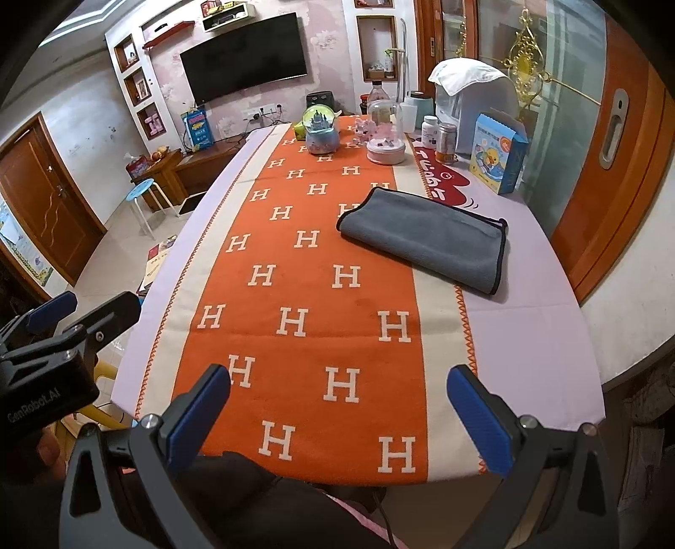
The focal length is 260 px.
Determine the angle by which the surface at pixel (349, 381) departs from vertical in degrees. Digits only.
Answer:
90
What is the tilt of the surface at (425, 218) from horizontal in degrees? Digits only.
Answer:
1
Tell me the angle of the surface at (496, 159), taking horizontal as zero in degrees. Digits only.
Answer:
90
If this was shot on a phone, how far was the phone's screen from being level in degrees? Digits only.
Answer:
39
